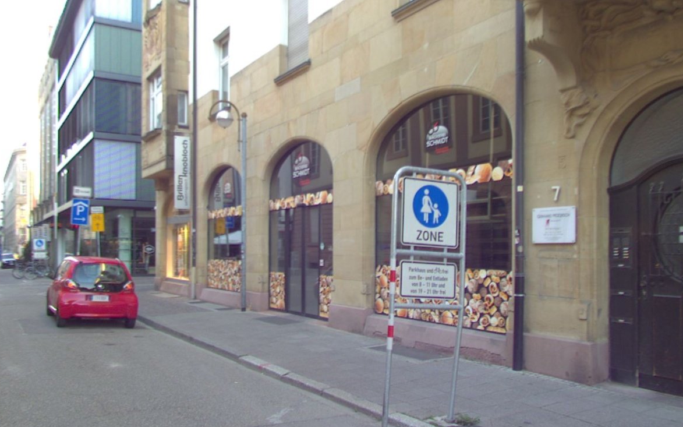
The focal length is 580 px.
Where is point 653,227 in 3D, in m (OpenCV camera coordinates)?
(3.16, 0.15, 6.32)

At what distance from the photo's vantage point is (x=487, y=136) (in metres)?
12.1

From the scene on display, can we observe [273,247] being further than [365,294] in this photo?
Yes

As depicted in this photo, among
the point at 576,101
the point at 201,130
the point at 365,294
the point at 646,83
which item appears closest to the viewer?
the point at 646,83

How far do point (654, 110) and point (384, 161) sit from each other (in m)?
4.36

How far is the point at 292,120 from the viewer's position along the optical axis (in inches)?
482

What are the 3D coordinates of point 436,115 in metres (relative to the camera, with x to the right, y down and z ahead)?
(1.58, -1.62, 10.25)

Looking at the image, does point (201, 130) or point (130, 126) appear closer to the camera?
point (201, 130)

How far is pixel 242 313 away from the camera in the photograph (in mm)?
13438

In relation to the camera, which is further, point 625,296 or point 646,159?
point 646,159

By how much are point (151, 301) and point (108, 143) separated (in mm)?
17068

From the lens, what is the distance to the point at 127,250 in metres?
31.8

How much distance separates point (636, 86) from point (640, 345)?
8.46 ft

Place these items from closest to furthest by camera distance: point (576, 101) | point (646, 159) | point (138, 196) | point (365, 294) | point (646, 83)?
point (646, 83) < point (576, 101) < point (646, 159) < point (365, 294) < point (138, 196)

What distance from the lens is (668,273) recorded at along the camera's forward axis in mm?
6119

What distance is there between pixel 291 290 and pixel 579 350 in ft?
23.1

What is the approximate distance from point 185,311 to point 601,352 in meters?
10.2

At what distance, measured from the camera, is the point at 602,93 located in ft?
21.4

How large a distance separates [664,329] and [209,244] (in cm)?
1294

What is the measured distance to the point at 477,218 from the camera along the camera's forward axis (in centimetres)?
535

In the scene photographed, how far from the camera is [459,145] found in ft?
17.4

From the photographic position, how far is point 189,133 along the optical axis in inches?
690

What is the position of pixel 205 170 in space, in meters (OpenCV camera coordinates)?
(-3.92, -1.18, 16.46)
